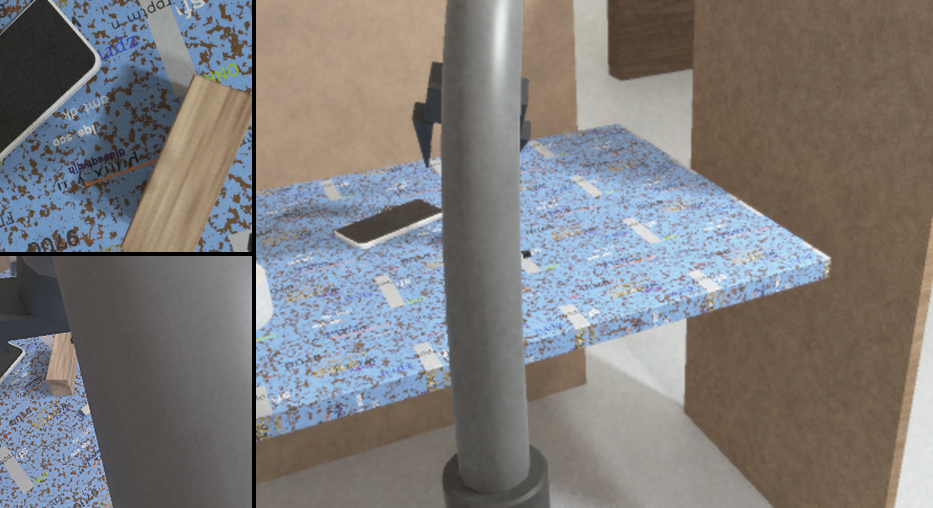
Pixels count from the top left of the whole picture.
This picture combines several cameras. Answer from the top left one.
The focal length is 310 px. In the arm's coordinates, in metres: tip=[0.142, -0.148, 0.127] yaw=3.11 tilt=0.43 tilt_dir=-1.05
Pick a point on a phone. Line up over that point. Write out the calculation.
Phone: pixel (5, 94)
Where the gripper would land: (141, 210)
Gap right in the picture: about -0.102 m
Gap up in the picture: about 0.067 m
Picture right, in the arm's axes = (cos(yaw), sin(yaw)) = (cos(3.11), sin(3.11)) = (-1.000, 0.032)
Picture up, in the arm's axes = (-sin(yaw), cos(yaw)) = (-0.032, -1.000)
Move = gap right * picture right + gap up * picture up = -0.102 * (-1.000, 0.032) + 0.067 * (-0.032, -1.000) = (0.100, -0.070) m
New position = tip + move = (0.142, -0.148) + (0.100, -0.070) = (0.242, -0.218) m
Length of the move = sqrt(0.100^2 + (-0.070)^2) = 0.122 m
Already lined up (within 0.02 m)? 0.122 >= 0.02, so no
